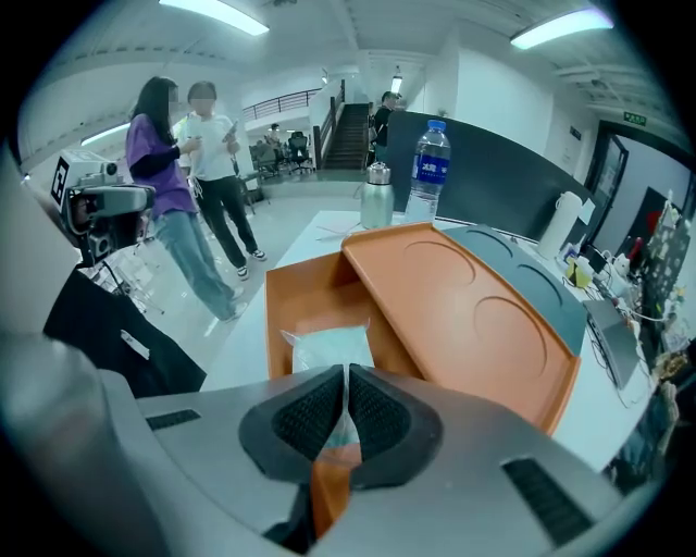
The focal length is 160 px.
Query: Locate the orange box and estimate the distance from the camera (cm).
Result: (285,310), 20 cm
